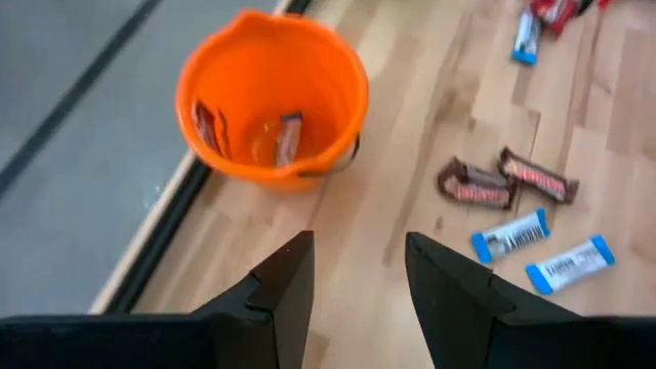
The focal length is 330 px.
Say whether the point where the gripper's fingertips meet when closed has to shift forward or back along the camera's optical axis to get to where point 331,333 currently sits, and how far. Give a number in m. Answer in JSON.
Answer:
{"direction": "forward", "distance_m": 0.240}

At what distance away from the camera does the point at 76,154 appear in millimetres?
1312

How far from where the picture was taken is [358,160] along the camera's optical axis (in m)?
0.41

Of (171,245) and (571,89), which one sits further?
(571,89)

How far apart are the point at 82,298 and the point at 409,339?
1.25m

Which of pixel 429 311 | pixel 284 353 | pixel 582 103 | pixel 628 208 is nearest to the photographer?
pixel 284 353

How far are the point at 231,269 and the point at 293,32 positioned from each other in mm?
257

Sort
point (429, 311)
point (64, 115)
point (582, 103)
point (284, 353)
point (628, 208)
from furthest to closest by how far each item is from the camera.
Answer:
point (64, 115), point (582, 103), point (628, 208), point (429, 311), point (284, 353)

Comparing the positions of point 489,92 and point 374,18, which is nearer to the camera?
point 489,92

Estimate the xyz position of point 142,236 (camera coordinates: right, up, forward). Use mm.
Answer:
(-208, -54, 365)

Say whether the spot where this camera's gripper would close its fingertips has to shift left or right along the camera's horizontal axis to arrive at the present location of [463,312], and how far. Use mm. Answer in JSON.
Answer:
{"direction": "right", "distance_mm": 18}

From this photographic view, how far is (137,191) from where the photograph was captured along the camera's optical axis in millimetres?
1264

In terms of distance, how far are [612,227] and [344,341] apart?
1.125 ft

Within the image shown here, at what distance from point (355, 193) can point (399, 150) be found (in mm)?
81

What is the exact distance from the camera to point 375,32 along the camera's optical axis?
47.7cm

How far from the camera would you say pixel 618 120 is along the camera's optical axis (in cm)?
43.7

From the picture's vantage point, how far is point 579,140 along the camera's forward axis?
1.399 ft

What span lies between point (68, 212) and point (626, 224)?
158.3 centimetres

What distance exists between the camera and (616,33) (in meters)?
0.48

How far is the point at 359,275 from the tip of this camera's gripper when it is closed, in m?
0.27

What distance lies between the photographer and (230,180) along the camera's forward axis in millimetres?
402

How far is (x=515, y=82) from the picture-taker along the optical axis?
0.45 metres

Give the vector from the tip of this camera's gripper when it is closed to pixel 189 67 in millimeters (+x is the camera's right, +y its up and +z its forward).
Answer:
(-137, 127, 186)

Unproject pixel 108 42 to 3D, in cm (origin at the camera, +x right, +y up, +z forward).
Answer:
(-101.0, 65.8, 148.9)

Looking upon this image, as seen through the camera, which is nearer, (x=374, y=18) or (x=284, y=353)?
(x=284, y=353)

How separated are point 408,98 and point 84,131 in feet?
4.71

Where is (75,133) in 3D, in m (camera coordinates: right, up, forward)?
(-1.043, 0.220, 1.340)
